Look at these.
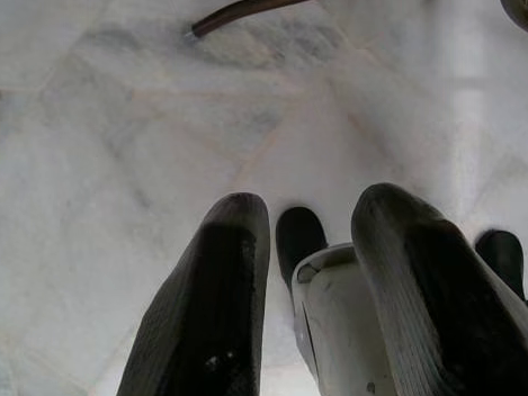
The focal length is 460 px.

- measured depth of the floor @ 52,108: 69cm
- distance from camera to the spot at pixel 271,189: 67cm
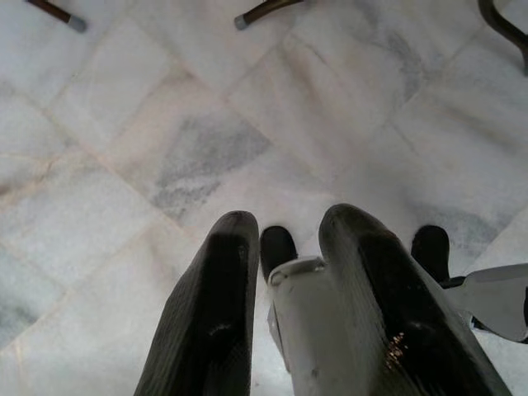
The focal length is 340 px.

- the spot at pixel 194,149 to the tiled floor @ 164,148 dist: 6cm
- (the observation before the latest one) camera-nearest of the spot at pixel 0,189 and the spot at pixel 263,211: the spot at pixel 263,211
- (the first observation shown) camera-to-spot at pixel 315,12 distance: 69cm
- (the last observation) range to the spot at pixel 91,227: 66cm
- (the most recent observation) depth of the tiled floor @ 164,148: 67cm
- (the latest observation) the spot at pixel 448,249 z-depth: 68cm
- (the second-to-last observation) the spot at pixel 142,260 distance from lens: 67cm
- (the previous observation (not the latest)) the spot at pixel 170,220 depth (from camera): 68cm
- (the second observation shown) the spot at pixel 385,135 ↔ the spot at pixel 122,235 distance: 57cm
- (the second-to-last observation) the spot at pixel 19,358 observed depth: 67cm
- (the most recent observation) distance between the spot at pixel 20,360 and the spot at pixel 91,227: 28cm
